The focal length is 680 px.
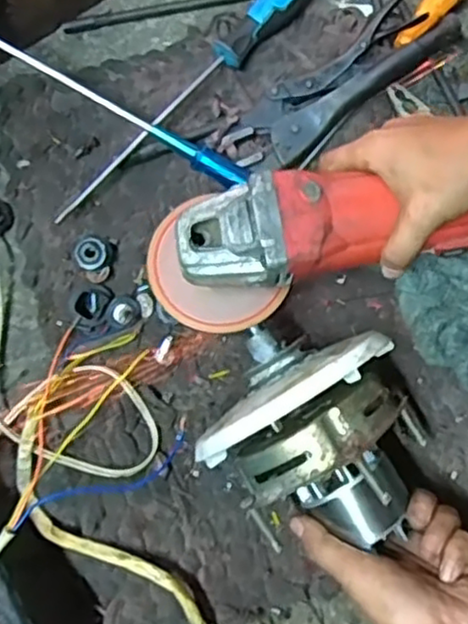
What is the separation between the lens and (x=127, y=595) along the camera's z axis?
528 millimetres

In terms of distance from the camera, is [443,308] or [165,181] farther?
[165,181]

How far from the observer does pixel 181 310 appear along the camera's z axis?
0.47 m

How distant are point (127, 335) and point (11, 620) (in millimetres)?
206

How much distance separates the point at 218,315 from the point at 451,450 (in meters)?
0.22

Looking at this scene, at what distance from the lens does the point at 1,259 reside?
0.60m

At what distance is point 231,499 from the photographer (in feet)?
1.79

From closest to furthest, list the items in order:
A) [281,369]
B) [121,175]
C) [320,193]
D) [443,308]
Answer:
[320,193] < [281,369] < [443,308] < [121,175]

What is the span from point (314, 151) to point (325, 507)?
0.29m

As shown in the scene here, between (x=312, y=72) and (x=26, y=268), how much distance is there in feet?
0.97

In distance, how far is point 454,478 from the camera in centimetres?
52.9

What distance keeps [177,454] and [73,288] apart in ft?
0.53

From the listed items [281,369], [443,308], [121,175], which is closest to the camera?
[281,369]

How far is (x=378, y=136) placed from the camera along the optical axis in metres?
0.42

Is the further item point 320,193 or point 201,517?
point 201,517

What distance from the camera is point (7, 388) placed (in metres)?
0.59

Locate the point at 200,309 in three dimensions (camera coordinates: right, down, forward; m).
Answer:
(-0.022, -0.003, 0.477)

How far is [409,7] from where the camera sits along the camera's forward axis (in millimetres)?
583

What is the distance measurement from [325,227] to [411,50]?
0.24 metres

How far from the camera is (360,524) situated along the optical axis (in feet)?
1.47

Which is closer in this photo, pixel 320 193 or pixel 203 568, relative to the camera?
pixel 320 193

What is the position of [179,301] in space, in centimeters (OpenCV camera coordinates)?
(-3.7, -0.9, 47.5)

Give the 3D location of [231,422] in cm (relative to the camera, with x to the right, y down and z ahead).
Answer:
(0.0, 6.7, 43.1)
